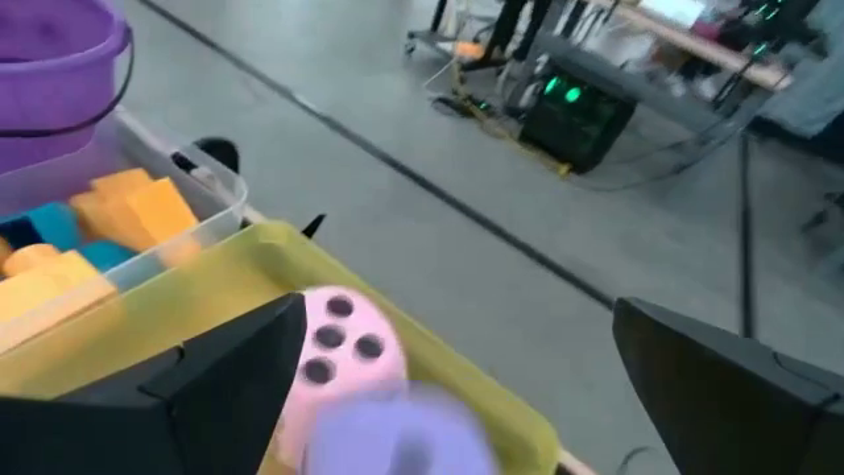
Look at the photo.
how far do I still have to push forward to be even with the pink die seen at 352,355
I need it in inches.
4.2
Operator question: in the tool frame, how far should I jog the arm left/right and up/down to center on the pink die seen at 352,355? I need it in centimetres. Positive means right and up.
(-5.0, -9.0)
